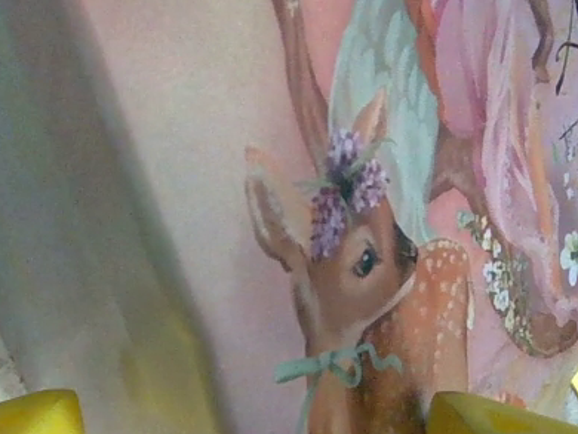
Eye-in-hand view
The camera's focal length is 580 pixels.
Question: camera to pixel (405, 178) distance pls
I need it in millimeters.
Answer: I'd say 85 millimeters.

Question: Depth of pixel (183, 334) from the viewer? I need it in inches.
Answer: Roughly 2.4 inches from the viewpoint.

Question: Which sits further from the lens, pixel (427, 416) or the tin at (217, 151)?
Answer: Pixel (427, 416) is further.

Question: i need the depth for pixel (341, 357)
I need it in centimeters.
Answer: 7.6 centimeters.

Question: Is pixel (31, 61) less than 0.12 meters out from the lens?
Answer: Yes

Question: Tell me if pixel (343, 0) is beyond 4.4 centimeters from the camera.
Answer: Yes

